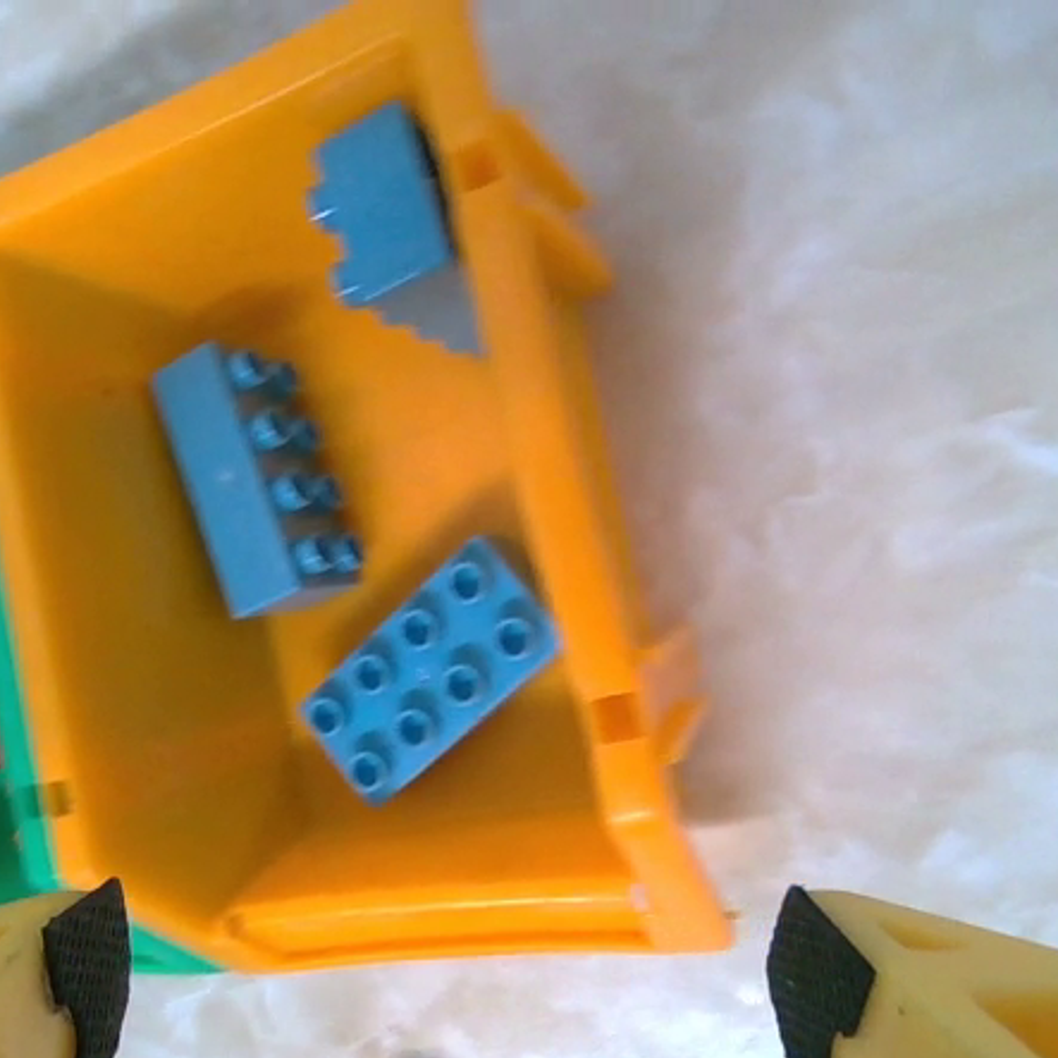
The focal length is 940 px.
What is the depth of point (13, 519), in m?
0.187
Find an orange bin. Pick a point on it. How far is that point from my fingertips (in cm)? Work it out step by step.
Where the fingertips would meet: pixel (446, 938), depth ~ 9.3 cm
Orange bin: pixel (464, 908), depth ~ 19.4 cm
Ahead = object depth - fingertip depth = 19.4 - 9.3 = 10.1 cm
Right of the fingertips ~ 0.4 cm
Down from the fingertips ~ 3.2 cm
Distance = sqrt(ahead**2 + right**2 + down**2) = sqrt(10.1**2 + 0.4**2 + 3.2**2) = 10.6 cm
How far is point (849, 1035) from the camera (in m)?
0.078
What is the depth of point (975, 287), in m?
0.187
